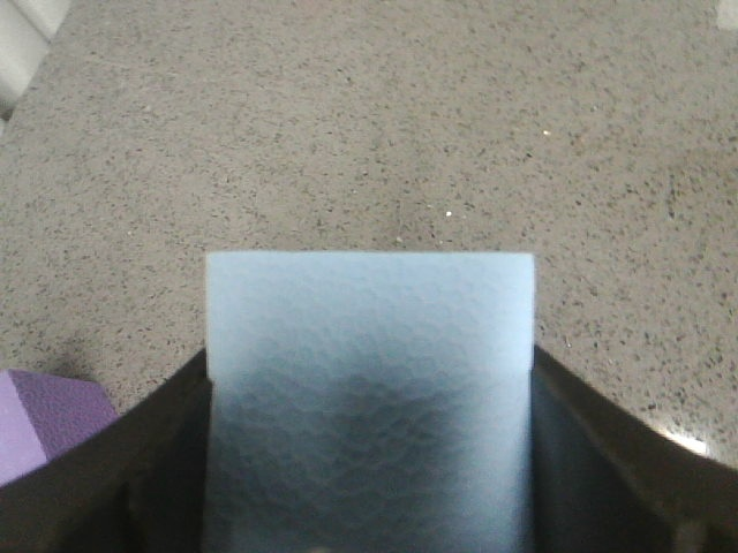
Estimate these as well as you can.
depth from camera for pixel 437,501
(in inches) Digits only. 3.7
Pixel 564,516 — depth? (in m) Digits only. 0.087
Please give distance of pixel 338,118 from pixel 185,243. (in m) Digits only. 0.108
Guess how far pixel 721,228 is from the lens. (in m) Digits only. 0.252
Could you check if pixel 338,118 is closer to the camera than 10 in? No
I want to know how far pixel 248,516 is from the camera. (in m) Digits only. 0.095
